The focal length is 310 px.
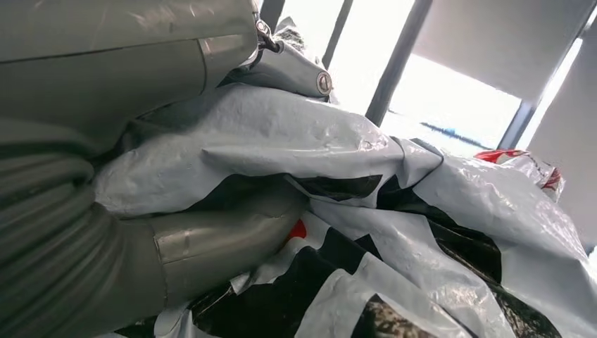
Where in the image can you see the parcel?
(394, 233)

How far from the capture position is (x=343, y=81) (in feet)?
7.204
